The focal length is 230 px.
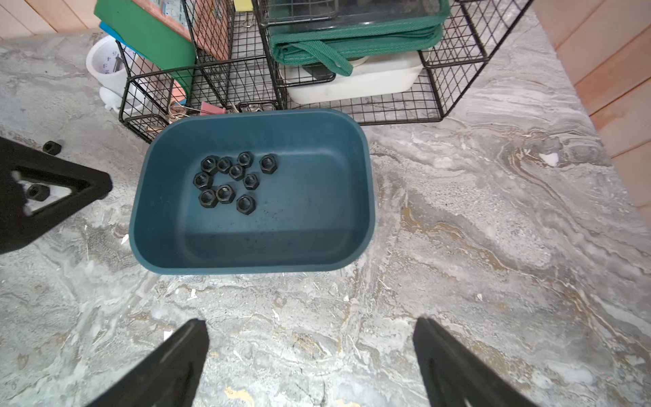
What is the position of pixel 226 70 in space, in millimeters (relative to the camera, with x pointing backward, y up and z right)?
(-376, 201, -143)

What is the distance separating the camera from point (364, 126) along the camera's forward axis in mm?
328

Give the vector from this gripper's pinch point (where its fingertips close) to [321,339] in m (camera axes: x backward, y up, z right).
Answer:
(-0.153, -0.090, 0.008)

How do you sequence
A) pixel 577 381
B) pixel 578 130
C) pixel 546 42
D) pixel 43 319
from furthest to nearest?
1. pixel 546 42
2. pixel 578 130
3. pixel 43 319
4. pixel 577 381

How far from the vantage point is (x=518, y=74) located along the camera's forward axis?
338 millimetres

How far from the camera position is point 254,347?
25.0 cm

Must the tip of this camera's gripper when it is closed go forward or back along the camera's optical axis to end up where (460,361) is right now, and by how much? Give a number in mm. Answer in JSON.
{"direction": "back", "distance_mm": 28}

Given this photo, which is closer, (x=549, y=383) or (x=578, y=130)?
(x=549, y=383)

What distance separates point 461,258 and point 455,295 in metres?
0.040

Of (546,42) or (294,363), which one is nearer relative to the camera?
(294,363)

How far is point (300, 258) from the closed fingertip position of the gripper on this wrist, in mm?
180

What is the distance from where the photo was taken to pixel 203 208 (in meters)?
0.300

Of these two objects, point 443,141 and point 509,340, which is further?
point 443,141

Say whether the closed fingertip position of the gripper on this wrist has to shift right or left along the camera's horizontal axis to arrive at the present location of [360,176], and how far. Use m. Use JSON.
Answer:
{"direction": "right", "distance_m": 0.053}

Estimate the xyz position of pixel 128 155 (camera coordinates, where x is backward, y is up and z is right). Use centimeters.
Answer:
(-34.1, 6.3, -27.6)

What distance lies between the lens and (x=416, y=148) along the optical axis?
312mm

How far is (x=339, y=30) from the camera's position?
0.219 m

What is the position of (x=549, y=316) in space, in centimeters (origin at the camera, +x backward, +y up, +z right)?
(-24.1, -11.4, 25.1)

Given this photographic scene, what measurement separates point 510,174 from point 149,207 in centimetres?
43.8

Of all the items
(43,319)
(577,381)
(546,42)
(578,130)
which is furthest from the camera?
(546,42)

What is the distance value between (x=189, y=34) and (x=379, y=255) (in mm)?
390

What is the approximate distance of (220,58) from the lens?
1.212 feet

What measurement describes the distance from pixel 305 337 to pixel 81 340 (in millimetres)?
259

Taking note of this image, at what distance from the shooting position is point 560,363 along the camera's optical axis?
22.8cm

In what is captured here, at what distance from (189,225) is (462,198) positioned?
350 mm

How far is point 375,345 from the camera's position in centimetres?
24.3

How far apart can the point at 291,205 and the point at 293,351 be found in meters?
0.155
